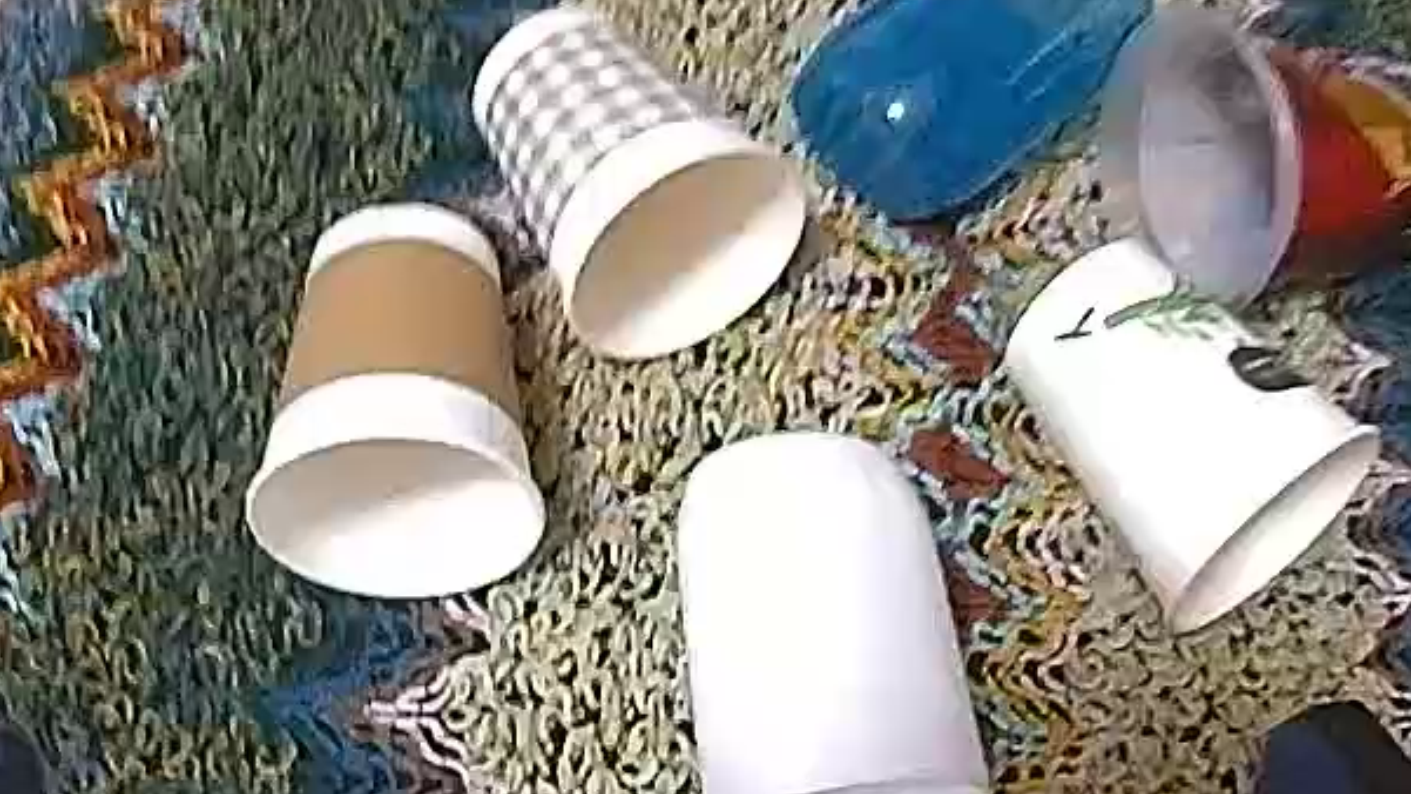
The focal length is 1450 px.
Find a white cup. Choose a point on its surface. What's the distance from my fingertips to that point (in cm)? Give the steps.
Where the fingertips would meet: at (635, 679), depth ≈ 13.1 cm
White cup: at (820, 635), depth ≈ 30.1 cm
Ahead = object depth - fingertip depth = 30.1 - 13.1 = 17.0 cm
Right of the fingertips ≈ 3.9 cm
Down from the fingertips ≈ 3.6 cm
Straight-line distance = √(ahead² + right² + down²) = √(17.0² + 3.9² + 3.6²) = 17.8 cm
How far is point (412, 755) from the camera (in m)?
0.34
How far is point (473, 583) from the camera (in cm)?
36.2
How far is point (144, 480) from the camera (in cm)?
38.1
